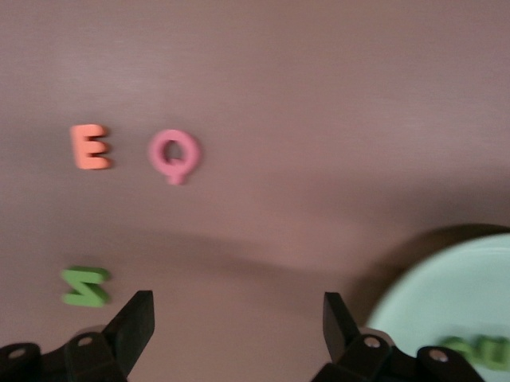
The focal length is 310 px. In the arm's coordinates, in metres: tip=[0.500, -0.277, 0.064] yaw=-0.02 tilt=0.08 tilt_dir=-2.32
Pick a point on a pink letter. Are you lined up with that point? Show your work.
Pink letter: pixel (176, 169)
Where the gripper would land: (249, 261)
Error right in the image ≈ -0.049 m
Error up in the image ≈ 0.072 m
Image right, in the arm's axes = (cos(yaw), sin(yaw)) = (cos(-0.02), sin(-0.02)) = (1.000, -0.020)
Image up, in the arm's axes = (-sin(yaw), cos(yaw)) = (0.020, 1.000)
Move = error right × image right + error up × image up = -0.049 × (1.000, -0.020) + 0.072 × (0.020, 1.000) = (-0.048, 0.073) m
Goal = tip + move = (0.500, -0.277) + (-0.048, 0.073) = (0.452, -0.204) m
Length of the move = √((-0.048)² + 0.073²) = 0.087 m
Lined up (within 0.02 m)? 0.087 ≥ 0.02, so no
